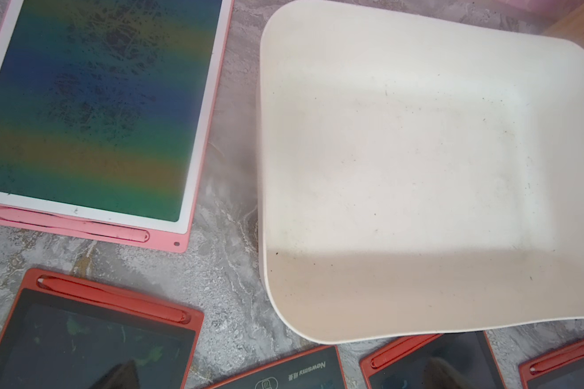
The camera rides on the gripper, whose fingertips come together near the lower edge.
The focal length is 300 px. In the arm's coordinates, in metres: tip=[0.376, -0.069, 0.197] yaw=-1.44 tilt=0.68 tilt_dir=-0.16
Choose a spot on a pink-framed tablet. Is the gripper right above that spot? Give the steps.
Pink-framed tablet: pixel (78, 159)
Where the gripper would land: (233, 304)
Offset right in the picture ≈ -0.137 m
Offset up in the picture ≈ 0.117 m
Picture right, in the arm's axes = (cos(yaw), sin(yaw)) = (cos(-1.44), sin(-1.44)) = (0.130, -0.991)
Picture up, in the arm's axes = (-sin(yaw), cos(yaw)) = (0.991, 0.130)
Move = offset right × picture right + offset up × picture up = -0.137 × (0.130, -0.991) + 0.117 × (0.991, 0.130) = (0.098, 0.151) m
New position = tip + move = (0.376, -0.069) + (0.098, 0.151) = (0.474, 0.082) m
Length of the move = √(0.098² + 0.151²) = 0.180 m
Lined up (within 0.02 m)? 0.180 ≥ 0.02, so no
